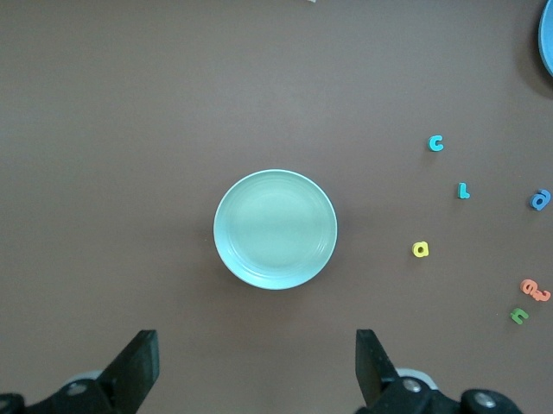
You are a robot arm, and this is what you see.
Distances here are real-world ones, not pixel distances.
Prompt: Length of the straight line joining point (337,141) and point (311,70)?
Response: approx 0.117 m

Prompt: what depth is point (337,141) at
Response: Roughly 0.538 m from the viewpoint.

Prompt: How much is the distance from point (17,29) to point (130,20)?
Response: approx 0.170 m

